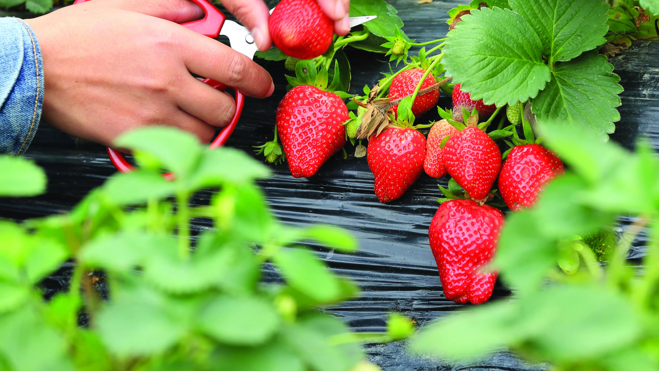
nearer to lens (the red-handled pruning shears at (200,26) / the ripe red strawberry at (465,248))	the ripe red strawberry
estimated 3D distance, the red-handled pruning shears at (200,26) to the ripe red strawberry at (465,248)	20.3 centimetres
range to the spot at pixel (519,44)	46.9 centimetres
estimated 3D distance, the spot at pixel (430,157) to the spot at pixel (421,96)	4.4 centimetres
